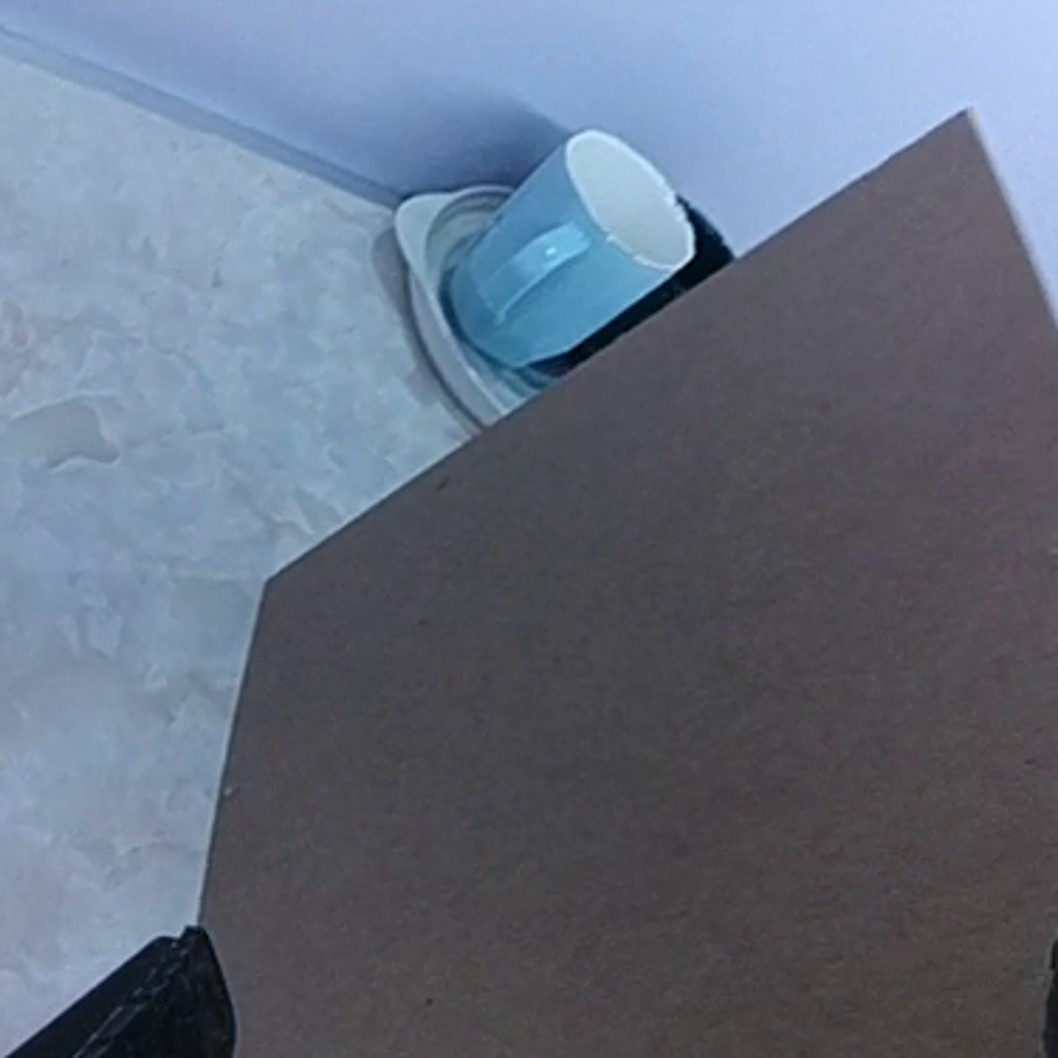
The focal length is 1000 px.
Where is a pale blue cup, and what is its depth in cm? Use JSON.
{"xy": [596, 232], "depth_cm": 42.8}
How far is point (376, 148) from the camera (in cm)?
51.8
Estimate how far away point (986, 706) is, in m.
0.139
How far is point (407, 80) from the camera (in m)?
0.483
